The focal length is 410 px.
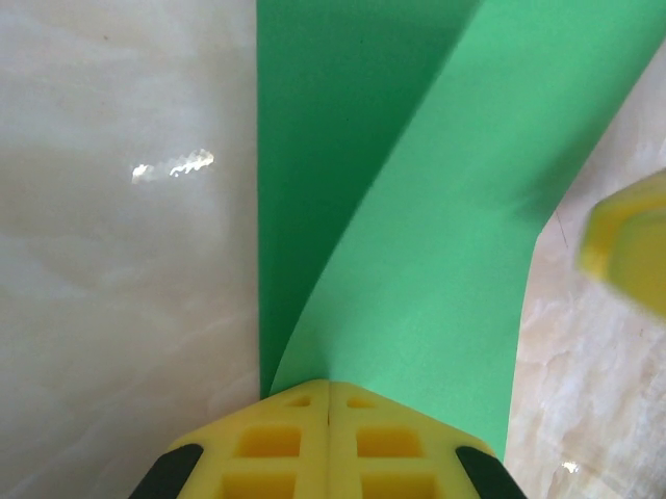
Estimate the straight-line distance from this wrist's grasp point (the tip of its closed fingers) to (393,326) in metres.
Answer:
0.02

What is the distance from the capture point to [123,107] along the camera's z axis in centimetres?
6.1

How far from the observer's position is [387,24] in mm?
83

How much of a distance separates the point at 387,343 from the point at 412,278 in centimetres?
1.7

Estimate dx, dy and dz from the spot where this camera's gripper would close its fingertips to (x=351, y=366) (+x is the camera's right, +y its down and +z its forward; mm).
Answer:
(5, -8, 2)

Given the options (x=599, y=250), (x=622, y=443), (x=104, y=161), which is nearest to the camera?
(x=104, y=161)

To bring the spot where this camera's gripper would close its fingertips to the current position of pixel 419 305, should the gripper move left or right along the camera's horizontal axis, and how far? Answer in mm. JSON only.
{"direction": "right", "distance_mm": 23}

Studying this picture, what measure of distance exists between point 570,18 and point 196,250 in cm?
12.6

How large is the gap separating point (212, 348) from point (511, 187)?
94mm

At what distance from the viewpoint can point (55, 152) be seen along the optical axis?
5.7cm

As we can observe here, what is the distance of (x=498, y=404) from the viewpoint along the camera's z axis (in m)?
0.14

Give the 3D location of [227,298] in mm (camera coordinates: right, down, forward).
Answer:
(-18, 9, 76)

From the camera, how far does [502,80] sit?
4.21 inches

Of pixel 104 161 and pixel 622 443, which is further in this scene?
pixel 622 443

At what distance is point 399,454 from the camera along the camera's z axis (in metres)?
0.07

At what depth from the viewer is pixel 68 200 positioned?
59mm

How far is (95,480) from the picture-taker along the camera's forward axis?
0.07 meters

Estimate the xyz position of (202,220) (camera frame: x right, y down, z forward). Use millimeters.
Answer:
(-21, -6, 71)

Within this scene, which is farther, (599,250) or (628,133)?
(628,133)

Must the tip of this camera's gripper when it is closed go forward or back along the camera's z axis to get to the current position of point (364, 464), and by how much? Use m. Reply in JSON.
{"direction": "back", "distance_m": 0.034}

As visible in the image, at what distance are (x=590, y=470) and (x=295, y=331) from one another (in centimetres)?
21.4

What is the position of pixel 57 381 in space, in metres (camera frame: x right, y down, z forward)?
(-0.041, 0.020, 0.062)

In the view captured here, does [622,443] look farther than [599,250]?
Yes

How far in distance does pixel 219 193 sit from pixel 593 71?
0.437ft

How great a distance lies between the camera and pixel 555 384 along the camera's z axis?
0.17 metres

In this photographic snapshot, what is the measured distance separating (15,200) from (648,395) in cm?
31.9

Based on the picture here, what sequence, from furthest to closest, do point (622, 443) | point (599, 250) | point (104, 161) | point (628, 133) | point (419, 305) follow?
point (622, 443), point (628, 133), point (419, 305), point (599, 250), point (104, 161)
